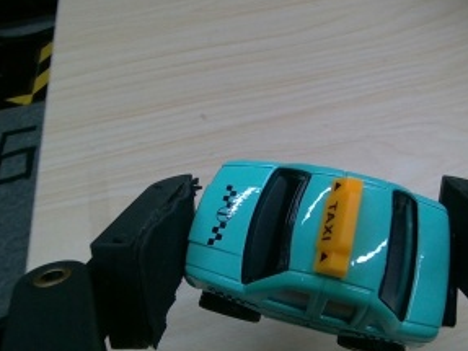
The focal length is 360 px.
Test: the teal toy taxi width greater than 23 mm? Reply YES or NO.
YES

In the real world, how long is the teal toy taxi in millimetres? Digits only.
57

